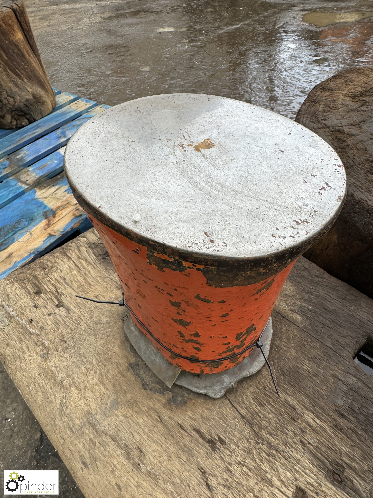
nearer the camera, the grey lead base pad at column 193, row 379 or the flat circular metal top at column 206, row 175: The flat circular metal top
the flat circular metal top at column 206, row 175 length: 32.0 cm
